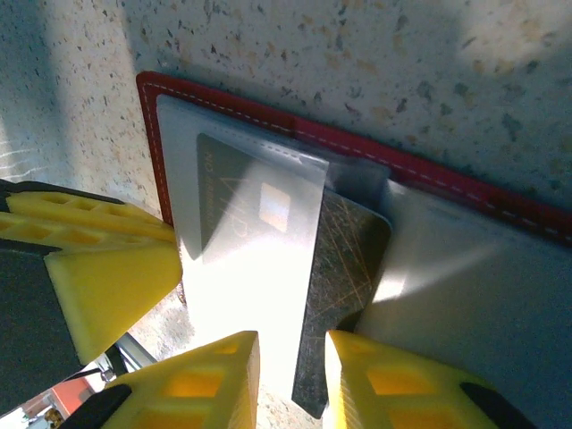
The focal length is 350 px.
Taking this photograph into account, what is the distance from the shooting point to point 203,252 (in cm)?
11.6

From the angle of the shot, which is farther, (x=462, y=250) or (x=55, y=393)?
(x=55, y=393)

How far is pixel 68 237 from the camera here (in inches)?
4.11

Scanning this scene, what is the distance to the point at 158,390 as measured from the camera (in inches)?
2.48

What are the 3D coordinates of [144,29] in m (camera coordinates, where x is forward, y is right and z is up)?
(0.107, -0.044, 0.058)

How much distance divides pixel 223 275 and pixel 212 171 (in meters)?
0.037

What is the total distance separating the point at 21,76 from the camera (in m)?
0.199

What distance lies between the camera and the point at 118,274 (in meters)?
0.104

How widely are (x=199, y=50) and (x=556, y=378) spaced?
0.108 m

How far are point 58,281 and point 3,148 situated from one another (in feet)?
1.003

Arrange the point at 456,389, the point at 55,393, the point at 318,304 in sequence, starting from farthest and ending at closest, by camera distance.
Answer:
the point at 55,393, the point at 318,304, the point at 456,389

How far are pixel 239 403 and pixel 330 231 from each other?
0.038 meters

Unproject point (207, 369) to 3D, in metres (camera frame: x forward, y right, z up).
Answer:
(0.070, -0.016, -0.030)

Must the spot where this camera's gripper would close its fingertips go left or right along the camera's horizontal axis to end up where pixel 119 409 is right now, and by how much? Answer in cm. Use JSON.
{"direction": "left", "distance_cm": 2.9}

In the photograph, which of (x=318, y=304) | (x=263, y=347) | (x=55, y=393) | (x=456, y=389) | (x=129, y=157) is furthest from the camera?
(x=55, y=393)

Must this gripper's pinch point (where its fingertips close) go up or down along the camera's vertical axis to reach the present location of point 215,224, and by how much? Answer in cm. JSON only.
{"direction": "up", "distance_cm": 3.3}

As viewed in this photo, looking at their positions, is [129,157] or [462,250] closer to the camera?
[462,250]

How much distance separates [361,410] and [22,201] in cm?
12.8

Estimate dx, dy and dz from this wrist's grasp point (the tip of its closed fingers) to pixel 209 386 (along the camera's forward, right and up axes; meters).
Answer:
(-0.022, -0.017, 0.000)

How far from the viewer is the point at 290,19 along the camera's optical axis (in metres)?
0.073

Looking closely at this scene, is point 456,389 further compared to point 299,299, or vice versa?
point 299,299

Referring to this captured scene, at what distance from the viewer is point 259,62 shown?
8.3 centimetres

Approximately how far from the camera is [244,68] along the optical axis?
8.7cm

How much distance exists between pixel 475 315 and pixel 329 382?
4.1 centimetres

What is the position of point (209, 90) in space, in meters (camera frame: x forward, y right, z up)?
(0.094, -0.021, 0.034)

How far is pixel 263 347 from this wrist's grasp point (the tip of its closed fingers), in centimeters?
2.7

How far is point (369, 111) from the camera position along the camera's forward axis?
0.229ft
